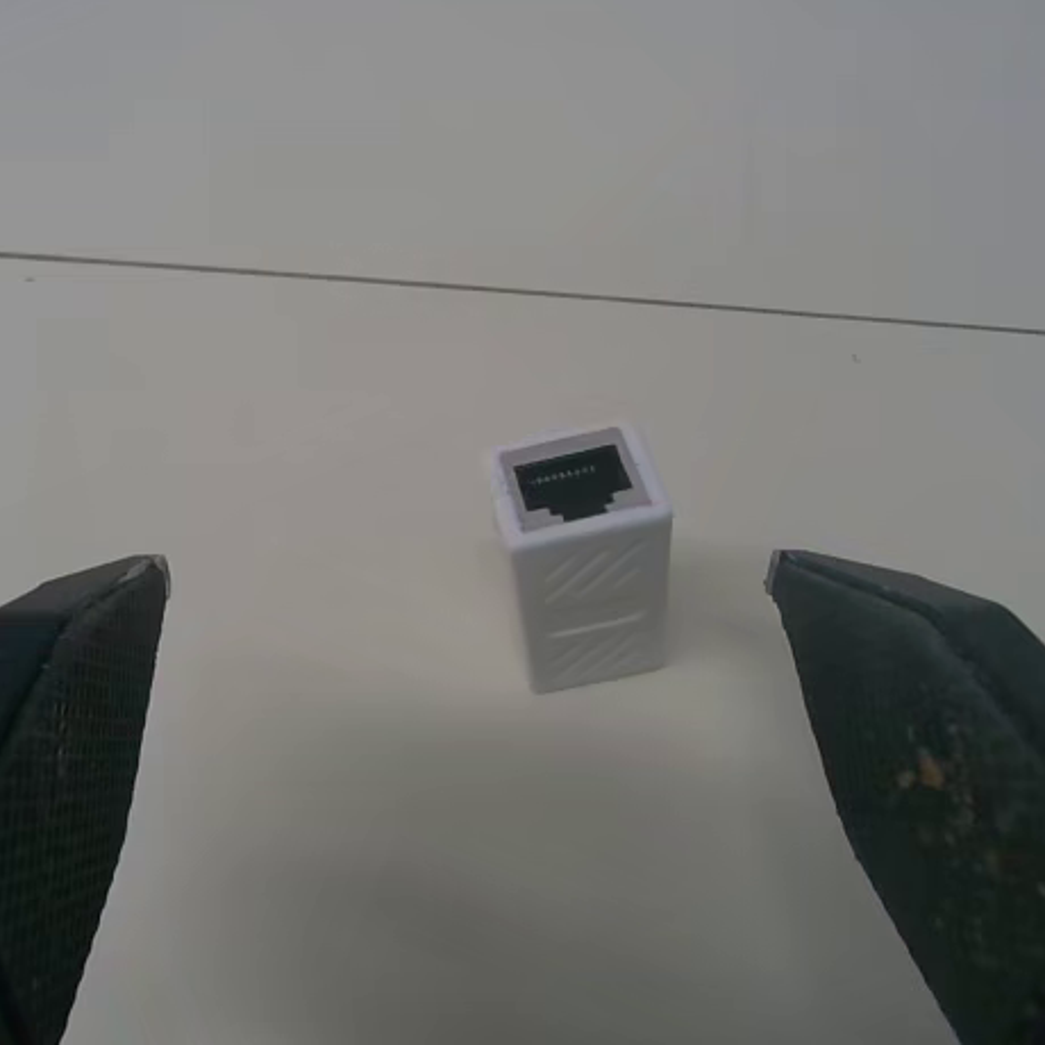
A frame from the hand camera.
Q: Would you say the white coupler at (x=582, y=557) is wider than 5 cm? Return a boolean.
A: false
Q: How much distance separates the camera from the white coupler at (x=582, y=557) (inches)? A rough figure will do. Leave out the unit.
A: 5
